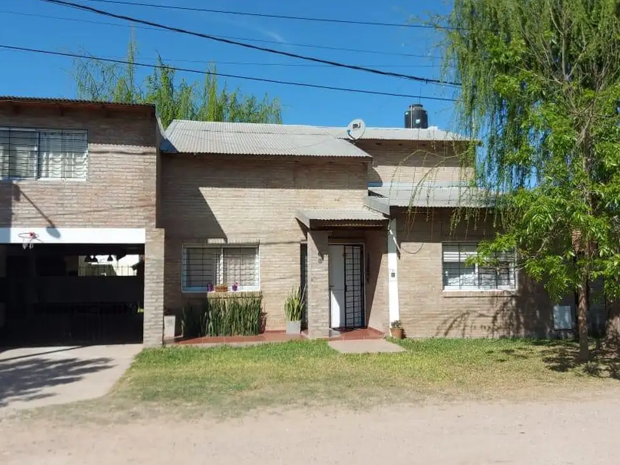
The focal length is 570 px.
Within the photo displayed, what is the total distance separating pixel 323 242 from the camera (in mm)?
12965

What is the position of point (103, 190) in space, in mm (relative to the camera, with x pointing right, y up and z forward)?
(-4262, 859, 11715)

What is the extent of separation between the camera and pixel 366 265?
14.7 m

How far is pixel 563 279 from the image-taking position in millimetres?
8057

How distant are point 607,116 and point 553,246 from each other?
2.12m

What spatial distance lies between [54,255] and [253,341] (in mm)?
8576

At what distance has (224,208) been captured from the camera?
13813 mm

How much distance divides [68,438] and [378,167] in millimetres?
12796

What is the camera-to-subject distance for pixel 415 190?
36.3 feet

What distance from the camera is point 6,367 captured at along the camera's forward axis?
33.1 ft

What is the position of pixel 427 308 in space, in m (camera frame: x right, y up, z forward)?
(2.71, -1.75, 13.14)

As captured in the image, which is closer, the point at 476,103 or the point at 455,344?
the point at 476,103

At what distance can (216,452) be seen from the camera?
546 centimetres

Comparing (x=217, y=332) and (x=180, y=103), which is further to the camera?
(x=180, y=103)

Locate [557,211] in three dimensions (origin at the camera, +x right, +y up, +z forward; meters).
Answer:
(3.40, 0.30, 7.80)

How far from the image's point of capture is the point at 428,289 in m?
13.2

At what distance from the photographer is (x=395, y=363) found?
32.8 ft

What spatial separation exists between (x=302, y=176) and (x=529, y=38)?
21.2 ft

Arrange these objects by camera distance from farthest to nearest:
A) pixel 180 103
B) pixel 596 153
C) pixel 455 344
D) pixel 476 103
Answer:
pixel 180 103 → pixel 455 344 → pixel 476 103 → pixel 596 153

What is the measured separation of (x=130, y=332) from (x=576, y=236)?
1082cm

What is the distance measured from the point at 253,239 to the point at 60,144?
4771mm

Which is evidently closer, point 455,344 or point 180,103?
point 455,344

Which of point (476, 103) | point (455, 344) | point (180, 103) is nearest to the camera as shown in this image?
point (476, 103)
